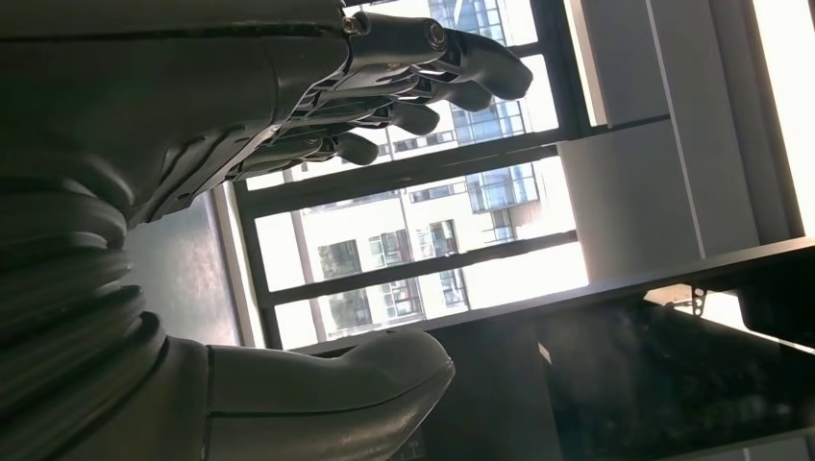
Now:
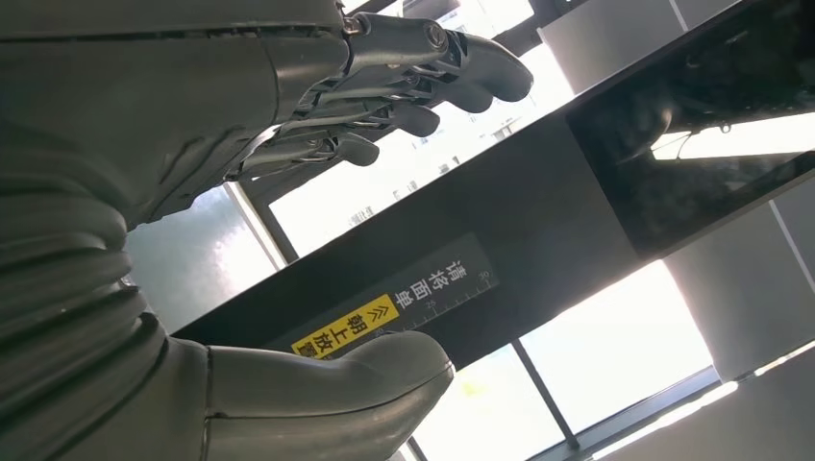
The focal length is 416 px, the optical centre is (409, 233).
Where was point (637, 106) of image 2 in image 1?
[604, 328]
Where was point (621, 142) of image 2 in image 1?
[580, 358]
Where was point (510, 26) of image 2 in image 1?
[534, 130]
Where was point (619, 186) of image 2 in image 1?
[566, 399]
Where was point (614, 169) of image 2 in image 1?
[567, 381]
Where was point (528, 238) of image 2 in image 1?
[467, 421]
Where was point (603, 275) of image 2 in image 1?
out of view
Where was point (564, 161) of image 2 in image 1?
[522, 359]
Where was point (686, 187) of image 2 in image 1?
[629, 419]
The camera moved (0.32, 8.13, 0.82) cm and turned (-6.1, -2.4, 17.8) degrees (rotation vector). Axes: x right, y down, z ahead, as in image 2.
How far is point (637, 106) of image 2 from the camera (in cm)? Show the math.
In image 1: (604, 328)
Lens distortion: small
Corrected for the turn = (604, 328) rotated by (6.1, 2.4, -17.8) degrees = (636, 218)
Disparity in y = 218 - 106 = 112 px
Pixels from centre = 218 - 233 = -15 px
Depth = (focal length * move down - pixels from centre * move ahead) / disparity = (416 * 8.13 - (-15) * 0.82) / 112 = (3382.08 - (-12.3)) / 112 = 3394.38 / 112 = 30.3 cm
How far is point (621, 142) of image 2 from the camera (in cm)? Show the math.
In image 1: (580, 358)
Lens distortion: small
Corrected for the turn = (580, 358) rotated by (6.1, 2.4, -17.8) degrees = (621, 253)
Disparity in y = 253 - 142 = 111 px
Pixels from centre = 253 - 233 = 20 px
Depth = (focal length * move down - pixels from centre * move ahead) / disparity = (416 * 8.13 - 20 * 0.82) / 111 = (3382.08 - 16.4) / 111 = 3365.68 / 111 = 30.3 cm
